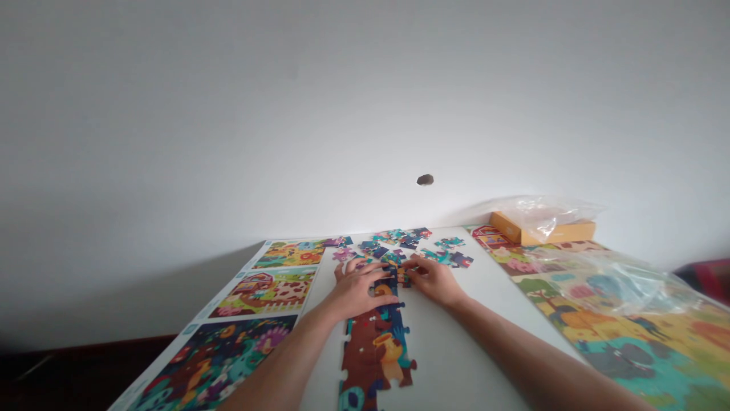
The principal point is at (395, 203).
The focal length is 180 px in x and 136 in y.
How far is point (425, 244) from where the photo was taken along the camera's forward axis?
0.484 m

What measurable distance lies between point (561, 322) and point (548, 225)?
0.237 m

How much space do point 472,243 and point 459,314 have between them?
0.827 ft

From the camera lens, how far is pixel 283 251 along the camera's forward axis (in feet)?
1.533

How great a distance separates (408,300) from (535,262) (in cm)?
31.5

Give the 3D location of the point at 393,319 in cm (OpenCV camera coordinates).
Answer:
(-0.4, 25.8, 29.7)

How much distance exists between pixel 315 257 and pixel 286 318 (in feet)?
0.530

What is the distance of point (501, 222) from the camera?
0.515 meters

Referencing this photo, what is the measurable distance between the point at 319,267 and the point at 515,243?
50.3 centimetres

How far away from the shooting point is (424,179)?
463 mm

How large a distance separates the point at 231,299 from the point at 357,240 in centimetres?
28.1

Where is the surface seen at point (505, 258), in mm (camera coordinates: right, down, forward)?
(266, 177, 430)

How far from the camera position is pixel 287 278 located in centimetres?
38.1

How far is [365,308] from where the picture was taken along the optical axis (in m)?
0.294

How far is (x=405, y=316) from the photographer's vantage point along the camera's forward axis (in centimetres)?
30.4

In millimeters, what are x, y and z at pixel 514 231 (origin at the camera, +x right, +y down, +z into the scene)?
(317, 102, 475)

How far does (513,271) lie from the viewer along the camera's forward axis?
0.391m

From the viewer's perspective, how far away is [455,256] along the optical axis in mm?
431
